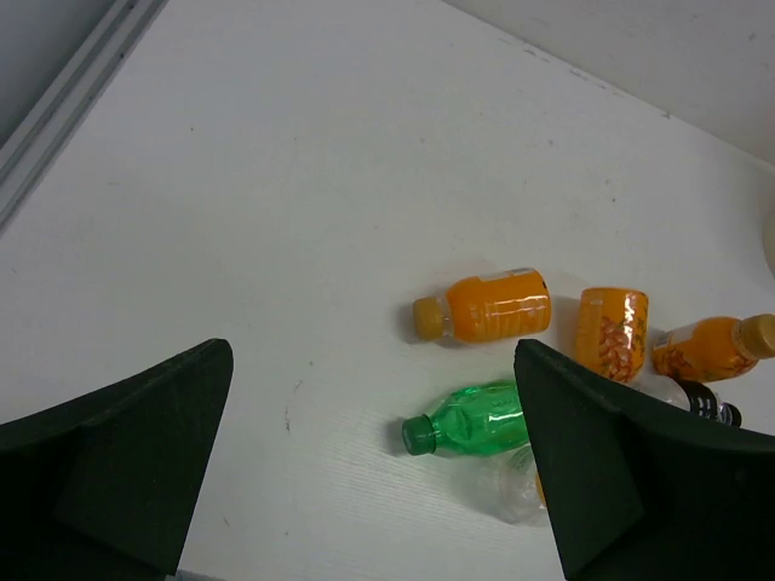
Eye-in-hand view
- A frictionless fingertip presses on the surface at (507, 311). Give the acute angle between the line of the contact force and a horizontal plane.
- 66°
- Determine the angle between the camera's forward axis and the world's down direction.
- 27°
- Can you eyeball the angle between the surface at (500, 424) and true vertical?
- 74°
